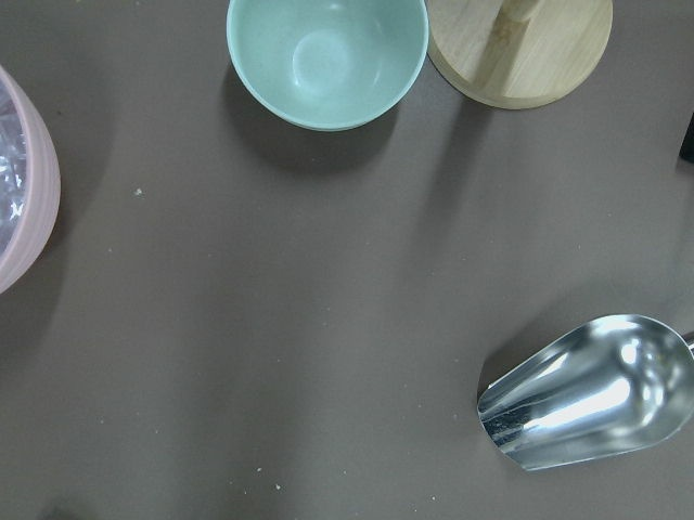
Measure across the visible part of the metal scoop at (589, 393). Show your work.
True span ≈ 9.6 cm
Edge pixels: (575, 328), (604, 457)
Span in pixels = √((604 - 575)² + (457 - 328)²) = 132 px
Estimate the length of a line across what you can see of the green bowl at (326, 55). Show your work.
True span ≈ 12.5 cm
Edge pixels: (232, 66), (422, 66)
Span in pixels = 422 - 232 = 190 px
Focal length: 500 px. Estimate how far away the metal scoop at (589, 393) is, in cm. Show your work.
Distance = focal length × true span / span in pixels = 500 × 9.6 / 132 = 36.4 cm
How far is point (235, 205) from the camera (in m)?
0.382
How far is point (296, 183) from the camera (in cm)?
38.4
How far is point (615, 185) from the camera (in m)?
0.390
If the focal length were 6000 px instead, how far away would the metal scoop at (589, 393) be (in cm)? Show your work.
Distance = focal length × true span / span in pixels = 6000 × 9.6 / 132 = 436.4 cm
